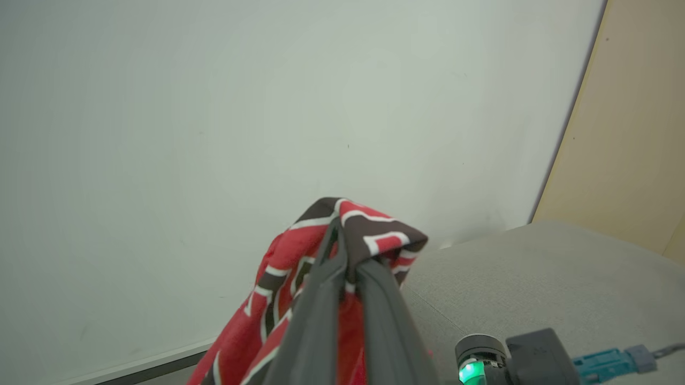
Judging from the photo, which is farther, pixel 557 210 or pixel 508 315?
pixel 557 210

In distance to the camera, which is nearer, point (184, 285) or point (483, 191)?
point (184, 285)

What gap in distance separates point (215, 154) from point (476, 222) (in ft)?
3.830

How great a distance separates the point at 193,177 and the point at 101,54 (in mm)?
250

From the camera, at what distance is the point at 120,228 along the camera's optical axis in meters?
0.503

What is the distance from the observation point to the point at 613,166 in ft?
3.855

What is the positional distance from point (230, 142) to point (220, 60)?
16.0 cm

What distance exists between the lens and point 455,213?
1.129m

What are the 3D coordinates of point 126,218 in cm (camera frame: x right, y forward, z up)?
(-43.1, 50.4, -2.9)

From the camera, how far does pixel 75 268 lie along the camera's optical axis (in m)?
0.482

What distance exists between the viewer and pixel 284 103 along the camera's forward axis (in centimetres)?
59.4

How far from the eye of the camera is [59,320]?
1.611ft

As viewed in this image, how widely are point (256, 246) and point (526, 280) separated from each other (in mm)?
663

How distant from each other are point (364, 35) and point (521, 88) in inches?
32.83

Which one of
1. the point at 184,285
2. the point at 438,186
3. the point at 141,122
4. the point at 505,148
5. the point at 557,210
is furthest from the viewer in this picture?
the point at 557,210

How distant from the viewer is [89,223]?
0.473 metres

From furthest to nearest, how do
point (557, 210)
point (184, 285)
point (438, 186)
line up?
1. point (557, 210)
2. point (438, 186)
3. point (184, 285)

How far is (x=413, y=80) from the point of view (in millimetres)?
768

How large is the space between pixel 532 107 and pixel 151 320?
1620mm

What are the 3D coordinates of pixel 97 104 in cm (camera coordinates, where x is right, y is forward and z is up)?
(-42.2, 42.6, 17.2)

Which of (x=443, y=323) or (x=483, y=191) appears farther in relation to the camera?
(x=483, y=191)

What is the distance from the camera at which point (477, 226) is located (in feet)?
4.174

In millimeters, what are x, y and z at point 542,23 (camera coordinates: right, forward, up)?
(810, 1010, 736)
